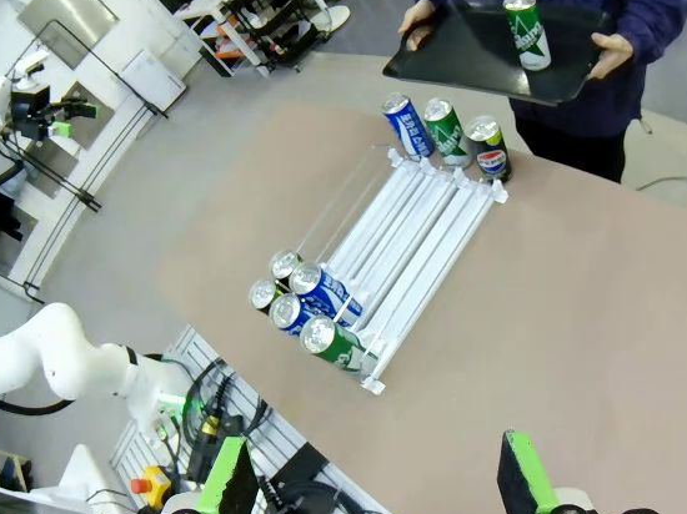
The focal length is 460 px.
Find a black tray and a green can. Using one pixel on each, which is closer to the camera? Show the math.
Black tray: pixel (470, 53), depth ≈ 68.3 cm
Green can: pixel (324, 337), depth ≈ 57.2 cm
Comparison: 57.2 < 68.3
Answer: green can
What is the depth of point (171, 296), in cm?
97.7
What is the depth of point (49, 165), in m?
3.239
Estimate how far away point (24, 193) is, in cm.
316.7
